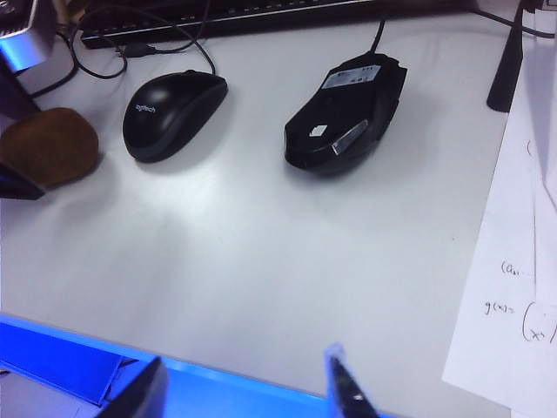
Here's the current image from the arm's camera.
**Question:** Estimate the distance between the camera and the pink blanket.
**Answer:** No pink blanket in view, so I can't say.

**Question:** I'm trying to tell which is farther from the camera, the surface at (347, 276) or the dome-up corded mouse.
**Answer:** the dome-up corded mouse

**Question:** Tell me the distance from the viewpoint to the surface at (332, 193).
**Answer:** approximately 11.0 inches

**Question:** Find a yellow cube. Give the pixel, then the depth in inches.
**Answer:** This image doesn't seem to have a yellow cube in it.

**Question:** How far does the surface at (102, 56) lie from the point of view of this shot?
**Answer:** approximately 17.7 inches

